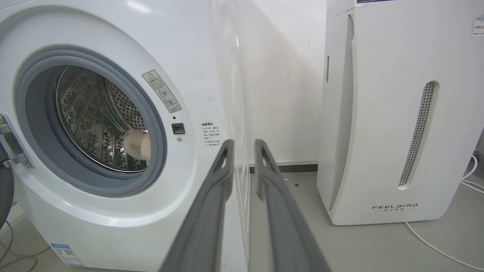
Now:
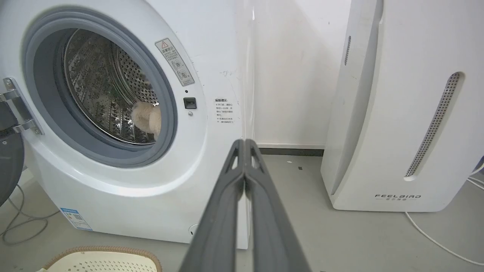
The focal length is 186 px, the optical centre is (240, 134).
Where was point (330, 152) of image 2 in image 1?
[323, 166]
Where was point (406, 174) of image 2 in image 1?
[399, 183]
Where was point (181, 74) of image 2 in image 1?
[168, 101]
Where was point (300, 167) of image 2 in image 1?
[296, 184]
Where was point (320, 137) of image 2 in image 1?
[313, 152]
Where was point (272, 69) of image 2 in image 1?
[260, 90]
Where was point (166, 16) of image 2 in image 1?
[151, 50]
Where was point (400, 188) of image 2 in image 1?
[395, 197]
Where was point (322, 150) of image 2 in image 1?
[316, 165]
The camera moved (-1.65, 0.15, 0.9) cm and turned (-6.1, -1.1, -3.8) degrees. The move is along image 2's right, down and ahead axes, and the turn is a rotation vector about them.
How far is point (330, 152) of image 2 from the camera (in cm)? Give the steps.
In image 1: (323, 166)
Lens distortion: small
Corrected for the turn = (323, 166) rotated by (6.1, 1.1, 3.8) degrees = (324, 152)
Parallax in x = 324 − 330 = -6 px, too small to triangulate
Estimated depth ≈ 68.9 cm
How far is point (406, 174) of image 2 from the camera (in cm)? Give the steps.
In image 1: (399, 183)
Lens distortion: small
Corrected for the turn = (399, 183) rotated by (6.1, 1.1, 3.8) degrees = (398, 173)
Parallax in x = 398 − 406 = -8 px, too small to triangulate
Estimated depth ≈ 53.7 cm
